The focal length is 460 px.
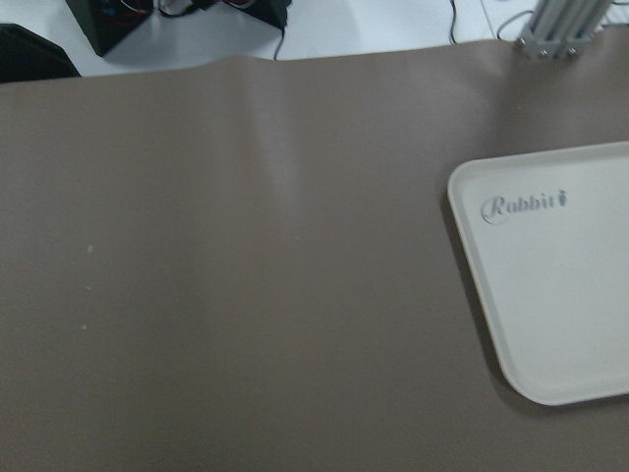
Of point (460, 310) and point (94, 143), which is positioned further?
point (94, 143)

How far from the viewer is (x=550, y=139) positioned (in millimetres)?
466

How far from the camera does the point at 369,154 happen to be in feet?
1.507

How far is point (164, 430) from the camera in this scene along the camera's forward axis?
1.184 ft

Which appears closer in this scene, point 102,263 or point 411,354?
point 411,354

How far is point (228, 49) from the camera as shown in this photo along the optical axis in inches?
25.51

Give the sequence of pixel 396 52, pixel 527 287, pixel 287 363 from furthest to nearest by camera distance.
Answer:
1. pixel 396 52
2. pixel 527 287
3. pixel 287 363

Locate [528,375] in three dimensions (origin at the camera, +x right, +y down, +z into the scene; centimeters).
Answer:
(17.5, 11.2, 37.6)

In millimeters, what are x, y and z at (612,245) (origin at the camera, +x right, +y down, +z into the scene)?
(275, 6, 421)

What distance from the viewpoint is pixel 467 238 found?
420 mm

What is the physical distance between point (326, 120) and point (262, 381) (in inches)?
10.43

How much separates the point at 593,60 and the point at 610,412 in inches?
14.64

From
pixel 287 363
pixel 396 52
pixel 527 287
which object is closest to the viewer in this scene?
pixel 287 363

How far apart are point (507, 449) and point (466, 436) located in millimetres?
33

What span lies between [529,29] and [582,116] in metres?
0.108

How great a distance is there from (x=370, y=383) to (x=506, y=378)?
109mm

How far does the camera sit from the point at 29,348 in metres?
0.386

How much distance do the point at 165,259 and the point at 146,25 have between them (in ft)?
1.392

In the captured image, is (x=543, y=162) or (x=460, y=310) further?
(x=543, y=162)

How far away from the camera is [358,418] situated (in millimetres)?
364

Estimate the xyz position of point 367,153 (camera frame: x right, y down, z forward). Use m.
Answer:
(0.052, -0.085, 0.460)

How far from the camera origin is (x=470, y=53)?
50.8 cm

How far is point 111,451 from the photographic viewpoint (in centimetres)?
35.5
